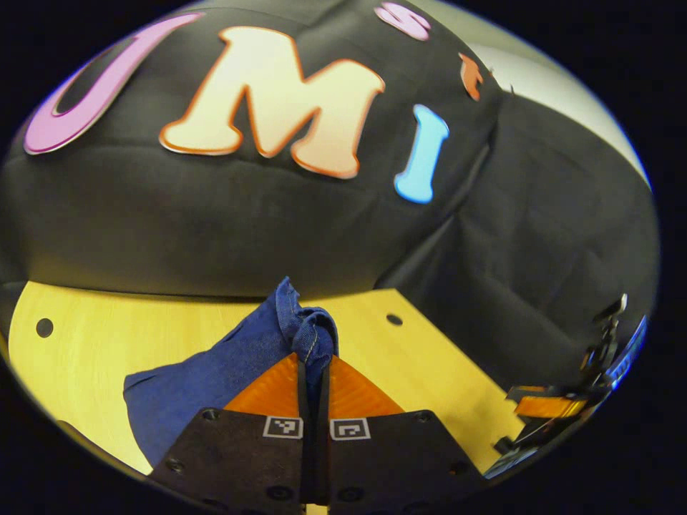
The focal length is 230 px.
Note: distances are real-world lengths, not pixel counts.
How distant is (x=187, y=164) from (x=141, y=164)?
71 millimetres

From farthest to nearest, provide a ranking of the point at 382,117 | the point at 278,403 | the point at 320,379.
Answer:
1. the point at 382,117
2. the point at 320,379
3. the point at 278,403

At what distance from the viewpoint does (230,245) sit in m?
0.35

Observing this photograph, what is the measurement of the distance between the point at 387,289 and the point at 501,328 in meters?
0.43

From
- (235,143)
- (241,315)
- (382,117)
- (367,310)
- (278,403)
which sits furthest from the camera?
(367,310)

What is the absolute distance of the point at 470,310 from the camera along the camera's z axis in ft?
2.24

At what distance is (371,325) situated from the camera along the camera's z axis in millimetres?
551

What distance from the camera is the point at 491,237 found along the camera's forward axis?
0.66m

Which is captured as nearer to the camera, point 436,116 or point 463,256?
point 436,116

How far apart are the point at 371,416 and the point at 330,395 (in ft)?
0.09

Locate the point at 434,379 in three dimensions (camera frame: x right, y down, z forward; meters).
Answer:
(0.218, 0.312, 0.427)

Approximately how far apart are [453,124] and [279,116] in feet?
1.51

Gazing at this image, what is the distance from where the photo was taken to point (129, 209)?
21.6cm

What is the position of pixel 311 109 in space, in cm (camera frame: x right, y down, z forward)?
(-4.0, -25.3, 27.4)

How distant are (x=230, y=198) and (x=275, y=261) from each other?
168mm

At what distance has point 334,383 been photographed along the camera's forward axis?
0.318 ft

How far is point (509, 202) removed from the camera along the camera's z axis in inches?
24.09

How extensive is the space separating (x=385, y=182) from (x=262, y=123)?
0.894 feet

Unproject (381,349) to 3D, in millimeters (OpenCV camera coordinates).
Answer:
(91, 235, 478)

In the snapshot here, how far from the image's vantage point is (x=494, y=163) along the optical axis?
60.8 centimetres

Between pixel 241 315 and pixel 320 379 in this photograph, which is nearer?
pixel 320 379

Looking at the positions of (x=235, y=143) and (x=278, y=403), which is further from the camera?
(x=235, y=143)

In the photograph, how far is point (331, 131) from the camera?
0.31 m
